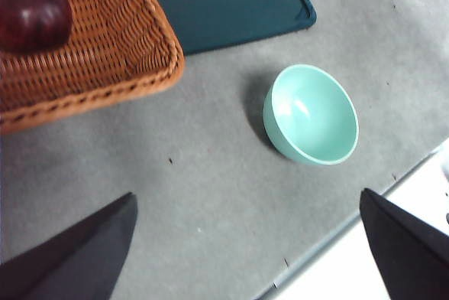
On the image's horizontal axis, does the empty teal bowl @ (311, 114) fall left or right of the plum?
right
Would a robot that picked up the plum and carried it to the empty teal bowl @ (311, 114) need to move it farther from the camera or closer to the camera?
farther
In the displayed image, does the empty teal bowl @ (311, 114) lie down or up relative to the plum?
down
